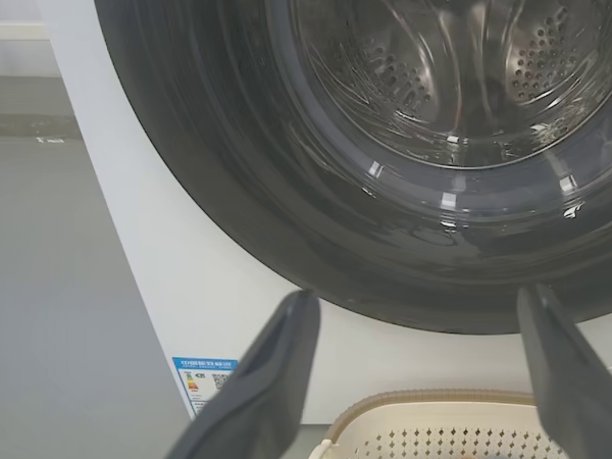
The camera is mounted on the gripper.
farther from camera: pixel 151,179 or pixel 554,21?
pixel 151,179

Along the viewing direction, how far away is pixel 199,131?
0.355 metres

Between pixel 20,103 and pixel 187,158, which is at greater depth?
pixel 20,103

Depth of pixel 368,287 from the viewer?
0.404 metres

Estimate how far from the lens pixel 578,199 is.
0.353 metres

